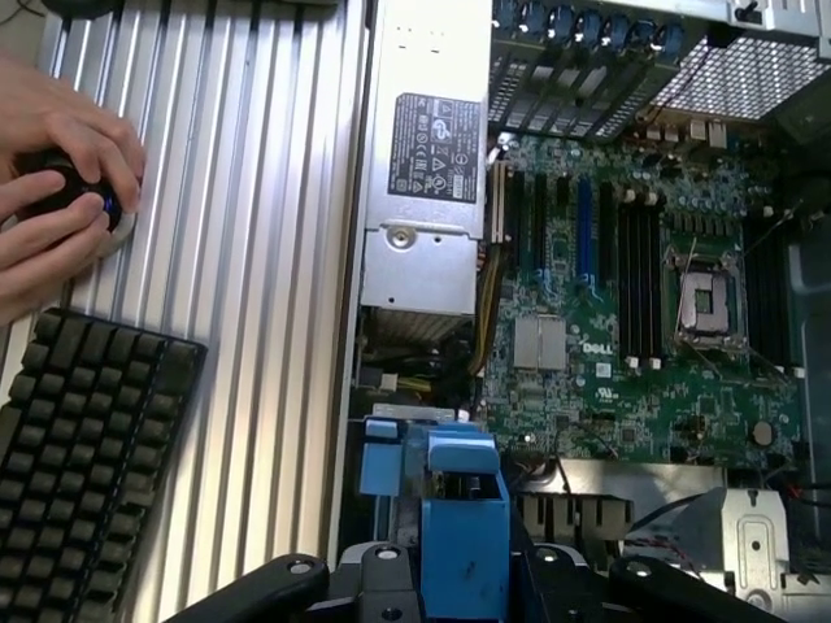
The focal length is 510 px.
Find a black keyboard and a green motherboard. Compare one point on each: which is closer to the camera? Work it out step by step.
Black keyboard: at (91, 418), depth ≈ 36.9 cm
Green motherboard: at (621, 379), depth ≈ 43.3 cm
Comparison: 36.9 < 43.3
Closer: black keyboard
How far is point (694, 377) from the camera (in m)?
0.442
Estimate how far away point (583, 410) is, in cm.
42.4
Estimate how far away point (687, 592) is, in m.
0.085
